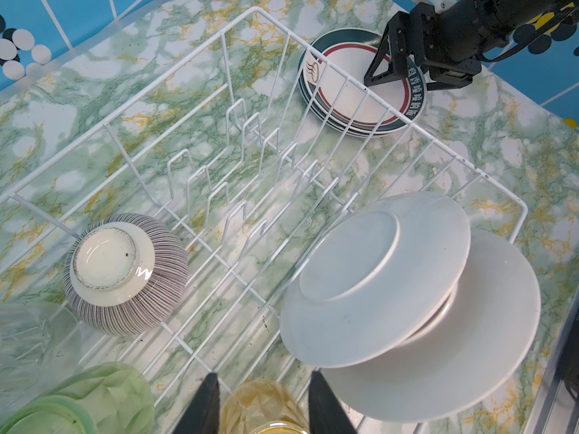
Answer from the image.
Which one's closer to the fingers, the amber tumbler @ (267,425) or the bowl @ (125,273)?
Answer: the amber tumbler
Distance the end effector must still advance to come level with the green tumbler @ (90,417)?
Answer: around 4.4 cm
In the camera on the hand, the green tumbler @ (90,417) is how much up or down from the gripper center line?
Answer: 8.9 cm down
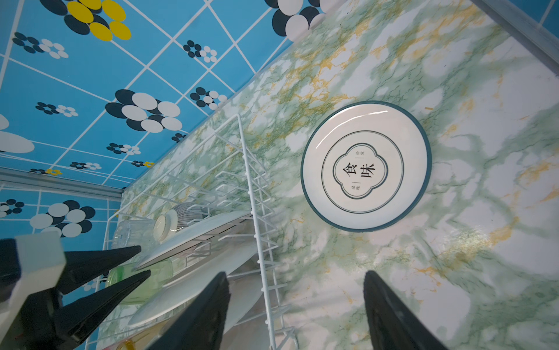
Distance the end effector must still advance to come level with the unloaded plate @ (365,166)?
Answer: around 18.7 cm
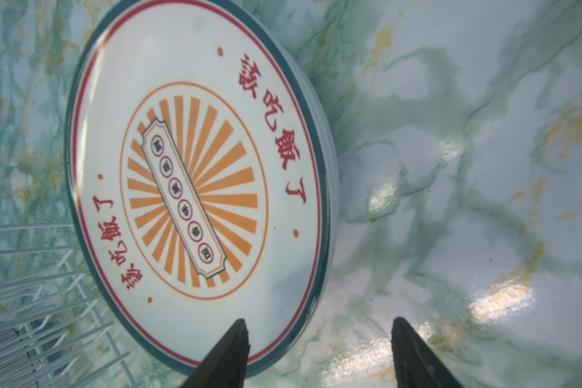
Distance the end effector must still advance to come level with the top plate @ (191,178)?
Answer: around 5.5 cm
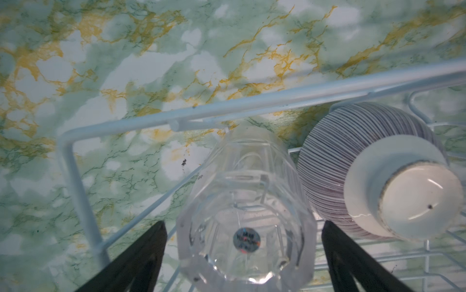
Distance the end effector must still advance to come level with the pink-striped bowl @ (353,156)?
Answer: around 3.4 cm
